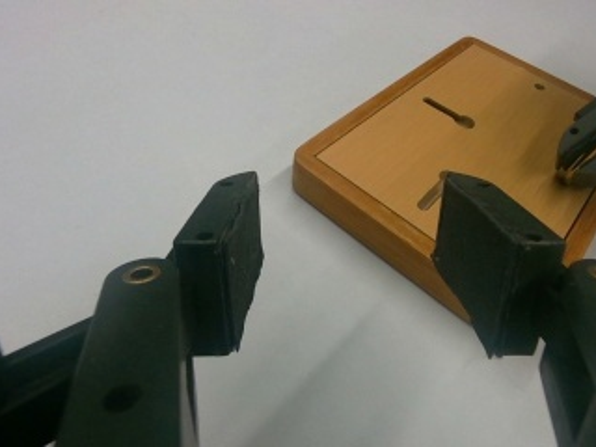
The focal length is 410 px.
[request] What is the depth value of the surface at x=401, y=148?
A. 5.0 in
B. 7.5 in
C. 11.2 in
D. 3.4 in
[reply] B
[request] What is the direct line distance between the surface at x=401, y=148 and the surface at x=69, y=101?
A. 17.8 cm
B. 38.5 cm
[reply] A
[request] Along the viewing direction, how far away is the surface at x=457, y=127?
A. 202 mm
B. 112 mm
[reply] A
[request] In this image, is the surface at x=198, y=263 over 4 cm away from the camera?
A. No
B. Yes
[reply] B
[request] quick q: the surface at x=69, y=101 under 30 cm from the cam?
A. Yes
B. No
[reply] A
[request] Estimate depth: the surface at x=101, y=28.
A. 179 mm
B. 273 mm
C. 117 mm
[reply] B
